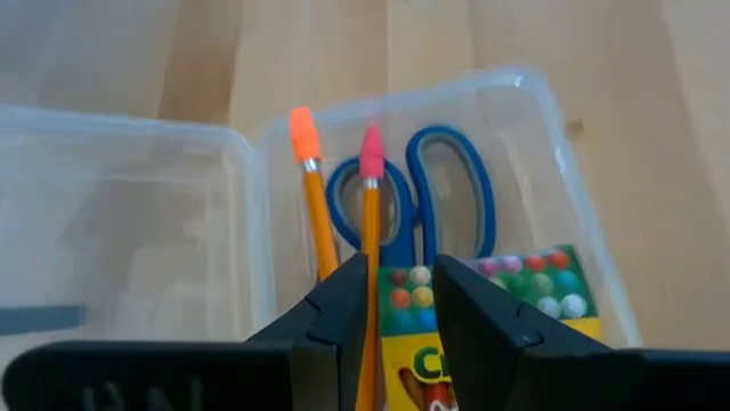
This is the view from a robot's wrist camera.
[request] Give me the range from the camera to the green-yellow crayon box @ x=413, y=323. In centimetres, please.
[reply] Approximately 12.7 centimetres.
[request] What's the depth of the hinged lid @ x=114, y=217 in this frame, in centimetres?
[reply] It's about 21.5 centimetres away.
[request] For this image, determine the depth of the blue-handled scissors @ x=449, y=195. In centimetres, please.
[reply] I'd say 18.0 centimetres.
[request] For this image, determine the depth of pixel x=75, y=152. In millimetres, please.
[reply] Maybe 234 millimetres.
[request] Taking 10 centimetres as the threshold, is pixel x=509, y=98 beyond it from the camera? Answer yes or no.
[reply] Yes.
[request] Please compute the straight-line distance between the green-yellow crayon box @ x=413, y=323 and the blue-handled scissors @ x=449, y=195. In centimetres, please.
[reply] roughly 7.4 centimetres
